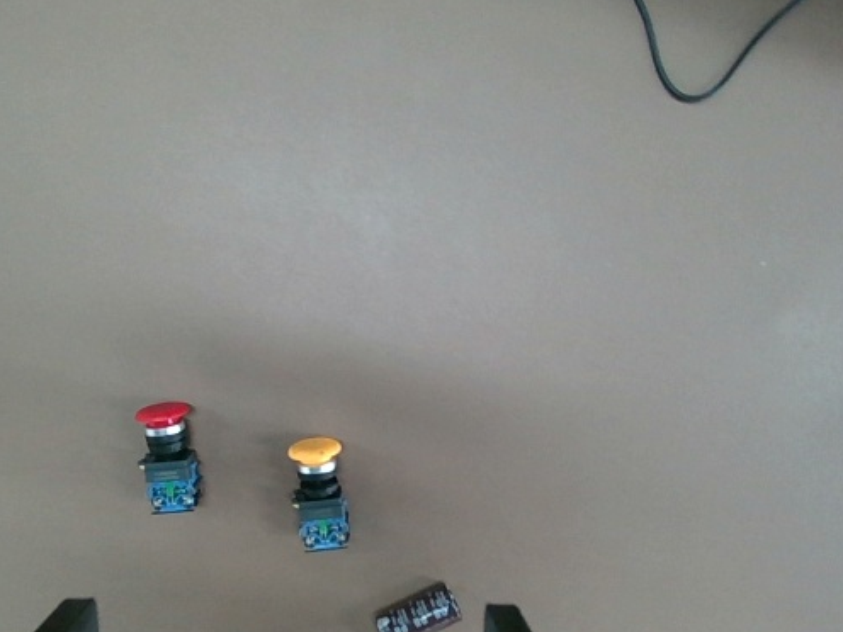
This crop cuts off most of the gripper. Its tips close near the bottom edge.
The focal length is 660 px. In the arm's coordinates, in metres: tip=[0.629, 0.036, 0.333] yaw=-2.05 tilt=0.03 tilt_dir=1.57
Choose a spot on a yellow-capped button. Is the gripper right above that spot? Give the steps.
Yellow-capped button: pixel (320, 451)
Spot straight below the gripper: (332, 403)
Gap right in the picture ~ -0.008 m
Gap up in the picture ~ -0.030 m
Picture right, in the arm's axes = (cos(yaw), sin(yaw)) = (cos(-2.05), sin(-2.05)) = (-0.461, -0.887)
Picture up, in the arm's axes = (-sin(yaw), cos(yaw)) = (0.887, -0.461)
Move = gap right * picture right + gap up * picture up = -0.008 * (-0.461, -0.887) + (-0.030) * (0.887, -0.461) = (-0.023, 0.021) m
Goal = tip + move = (0.629, 0.036) + (-0.023, 0.021) = (0.606, 0.057) m
Distance to move = sqrt((-0.023)**2 + 0.021**2) = 0.031 m
Lined up (within 0.02 m)? 0.031 >= 0.02, so no
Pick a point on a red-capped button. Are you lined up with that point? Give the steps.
Red-capped button: pixel (157, 417)
Spot straight below the gripper: (332, 403)
Gap right in the picture ~ -0.124 m
Gap up in the picture ~ -0.004 m
Picture right, in the arm's axes = (cos(yaw), sin(yaw)) = (cos(-2.05), sin(-2.05)) = (-0.461, -0.887)
Picture up, in the arm's axes = (-sin(yaw), cos(yaw)) = (0.887, -0.461)
Move = gap right * picture right + gap up * picture up = -0.124 * (-0.461, -0.887) + (-0.004) * (0.887, -0.461) = (0.054, 0.112) m
Goal = tip + move = (0.629, 0.036) + (0.054, 0.112) = (0.683, 0.148) m
Distance to move = sqrt(0.054**2 + 0.112**2) = 0.124 m
Lined up (within 0.02 m)? 0.124 >= 0.02, so no
